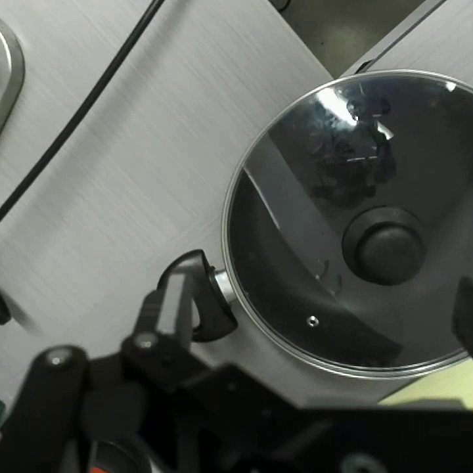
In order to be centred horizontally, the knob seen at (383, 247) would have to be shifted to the left.
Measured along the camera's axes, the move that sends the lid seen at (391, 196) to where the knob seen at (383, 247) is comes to 2.8 centimeters left, 4.3 centimeters down and 6.7 centimeters back.
